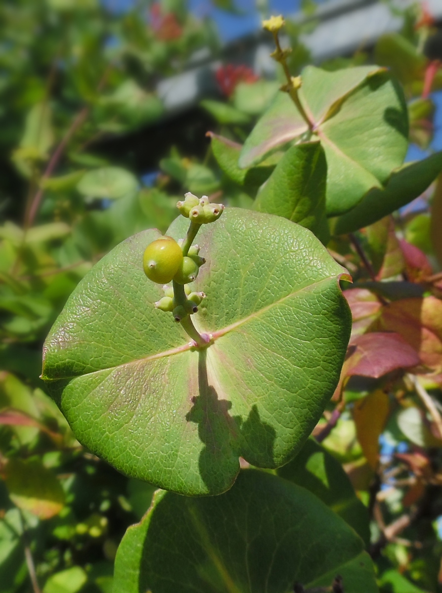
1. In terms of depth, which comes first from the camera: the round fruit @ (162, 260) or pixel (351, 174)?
the round fruit @ (162, 260)
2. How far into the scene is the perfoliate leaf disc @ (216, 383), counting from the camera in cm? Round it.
17 centimetres
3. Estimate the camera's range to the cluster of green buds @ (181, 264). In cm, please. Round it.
14 centimetres
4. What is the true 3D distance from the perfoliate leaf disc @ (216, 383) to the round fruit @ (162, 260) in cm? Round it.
4 centimetres
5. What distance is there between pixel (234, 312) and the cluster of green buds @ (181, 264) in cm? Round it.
3 centimetres
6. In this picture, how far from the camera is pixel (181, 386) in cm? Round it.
17 centimetres
